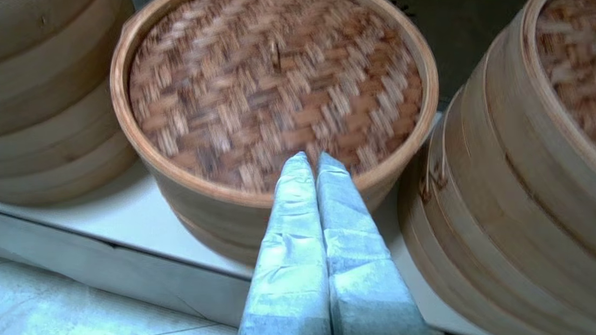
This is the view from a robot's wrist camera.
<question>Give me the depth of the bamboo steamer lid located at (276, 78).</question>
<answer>Around 28.1 cm</answer>
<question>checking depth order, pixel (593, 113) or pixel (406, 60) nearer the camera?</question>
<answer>Pixel (593, 113)</answer>
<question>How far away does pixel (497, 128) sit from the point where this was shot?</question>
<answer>Around 24.2 cm</answer>
